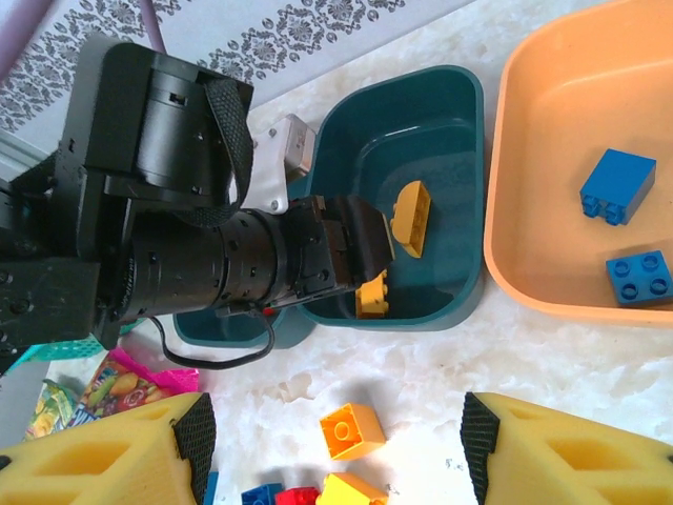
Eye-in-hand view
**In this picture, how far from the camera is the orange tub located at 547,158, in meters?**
0.352 m

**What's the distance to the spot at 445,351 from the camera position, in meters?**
0.340 m

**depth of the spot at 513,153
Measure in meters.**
0.335 m

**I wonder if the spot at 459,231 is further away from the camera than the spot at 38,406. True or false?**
false

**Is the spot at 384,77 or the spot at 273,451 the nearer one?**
the spot at 273,451

